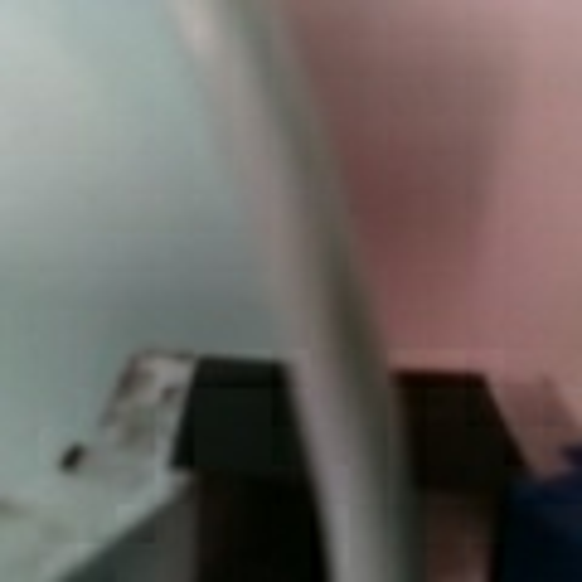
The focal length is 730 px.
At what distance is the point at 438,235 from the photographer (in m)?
0.180

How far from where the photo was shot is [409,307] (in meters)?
0.183

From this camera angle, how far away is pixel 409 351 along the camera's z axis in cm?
18.3

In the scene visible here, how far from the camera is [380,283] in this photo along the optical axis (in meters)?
0.186

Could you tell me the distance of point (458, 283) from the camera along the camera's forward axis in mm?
180

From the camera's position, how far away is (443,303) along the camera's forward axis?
0.594 ft

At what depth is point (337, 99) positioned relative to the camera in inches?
7.13

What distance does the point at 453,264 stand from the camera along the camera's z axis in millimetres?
180
